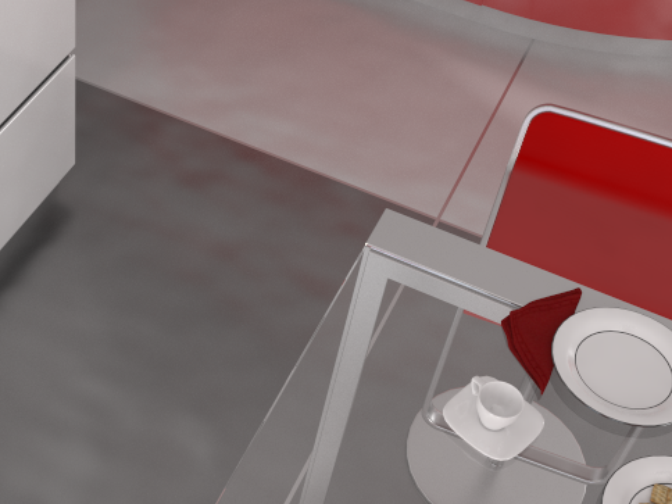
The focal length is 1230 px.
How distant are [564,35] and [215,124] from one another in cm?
122

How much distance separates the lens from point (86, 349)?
295cm

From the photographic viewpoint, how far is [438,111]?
377cm

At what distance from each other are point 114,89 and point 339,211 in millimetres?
790

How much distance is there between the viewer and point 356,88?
3789 mm

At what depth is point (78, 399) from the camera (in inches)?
112

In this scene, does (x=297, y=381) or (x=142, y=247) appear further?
(x=142, y=247)

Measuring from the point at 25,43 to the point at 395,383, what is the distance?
1.39 metres

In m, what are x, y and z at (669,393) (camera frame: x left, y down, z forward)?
(-0.47, 0.20, 1.82)

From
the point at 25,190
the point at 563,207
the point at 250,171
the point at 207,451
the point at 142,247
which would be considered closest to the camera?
the point at 563,207

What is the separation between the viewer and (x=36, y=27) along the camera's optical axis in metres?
2.73

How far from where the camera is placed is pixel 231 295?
314 cm

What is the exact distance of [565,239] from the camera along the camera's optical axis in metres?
2.39

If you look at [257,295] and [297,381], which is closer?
[297,381]

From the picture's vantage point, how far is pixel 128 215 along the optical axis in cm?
328

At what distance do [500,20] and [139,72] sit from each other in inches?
47.3

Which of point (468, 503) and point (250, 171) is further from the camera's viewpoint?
point (250, 171)

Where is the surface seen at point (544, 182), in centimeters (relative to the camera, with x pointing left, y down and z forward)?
(-41, -14, 249)

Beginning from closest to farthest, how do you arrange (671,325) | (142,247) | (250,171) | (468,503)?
(468,503)
(671,325)
(142,247)
(250,171)

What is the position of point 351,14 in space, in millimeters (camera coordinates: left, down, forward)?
(-49, -771, 4044)

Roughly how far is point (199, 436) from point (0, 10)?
1056mm

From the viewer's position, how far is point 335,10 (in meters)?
4.05

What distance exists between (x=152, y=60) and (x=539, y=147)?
5.30ft
